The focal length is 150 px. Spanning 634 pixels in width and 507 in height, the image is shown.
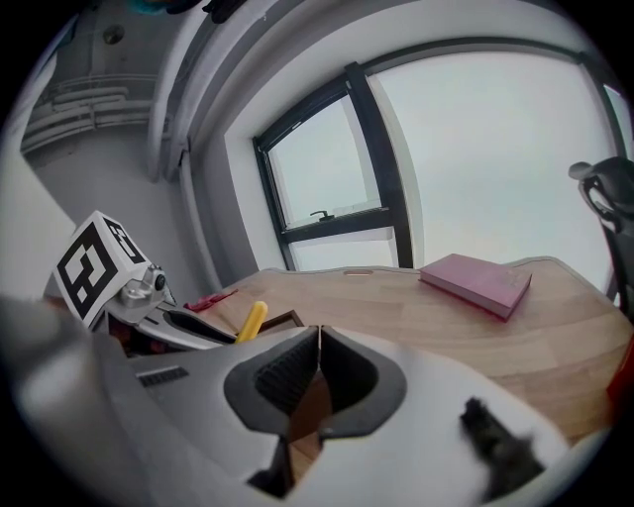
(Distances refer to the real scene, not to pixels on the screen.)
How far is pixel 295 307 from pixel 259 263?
2.506 feet

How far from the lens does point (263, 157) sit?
1066mm

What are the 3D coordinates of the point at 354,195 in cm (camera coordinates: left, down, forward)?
(-20.7, -34.6, 85.8)

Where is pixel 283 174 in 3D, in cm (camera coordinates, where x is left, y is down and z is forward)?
(28.7, -62.4, 109.7)

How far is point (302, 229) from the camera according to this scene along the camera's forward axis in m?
1.100

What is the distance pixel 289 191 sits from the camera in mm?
1120

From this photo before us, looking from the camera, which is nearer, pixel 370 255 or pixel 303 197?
pixel 370 255

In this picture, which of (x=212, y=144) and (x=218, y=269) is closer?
(x=212, y=144)

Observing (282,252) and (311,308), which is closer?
(311,308)

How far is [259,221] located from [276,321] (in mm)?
1031

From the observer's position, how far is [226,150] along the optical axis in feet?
2.839

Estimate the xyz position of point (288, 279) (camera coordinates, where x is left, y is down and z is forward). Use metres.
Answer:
(0.138, 0.119, 0.651)

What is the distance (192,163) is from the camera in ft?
3.893

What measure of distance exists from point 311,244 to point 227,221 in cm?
74.7

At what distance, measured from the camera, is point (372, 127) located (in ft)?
1.902

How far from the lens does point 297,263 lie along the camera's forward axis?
130.9 cm

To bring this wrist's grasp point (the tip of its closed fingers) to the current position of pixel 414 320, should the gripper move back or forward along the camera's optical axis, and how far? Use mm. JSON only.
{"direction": "forward", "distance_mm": 134}

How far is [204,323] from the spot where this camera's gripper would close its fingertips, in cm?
13.5

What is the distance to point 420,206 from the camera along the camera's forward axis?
0.672m

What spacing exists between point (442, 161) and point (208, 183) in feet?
5.994

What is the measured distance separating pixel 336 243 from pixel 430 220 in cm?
58.8

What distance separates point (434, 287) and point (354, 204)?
0.687m

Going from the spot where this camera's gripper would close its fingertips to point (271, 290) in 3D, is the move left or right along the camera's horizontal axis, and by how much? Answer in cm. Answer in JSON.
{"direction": "left", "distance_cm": 18.6}

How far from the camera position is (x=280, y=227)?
120.8 centimetres

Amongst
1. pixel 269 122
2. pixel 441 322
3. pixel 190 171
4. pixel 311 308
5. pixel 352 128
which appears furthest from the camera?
pixel 190 171

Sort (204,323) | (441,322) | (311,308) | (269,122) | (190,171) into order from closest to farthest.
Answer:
1. (204,323)
2. (441,322)
3. (311,308)
4. (269,122)
5. (190,171)

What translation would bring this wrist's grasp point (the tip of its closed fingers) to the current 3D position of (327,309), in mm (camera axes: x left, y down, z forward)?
(-26, 89, 255)
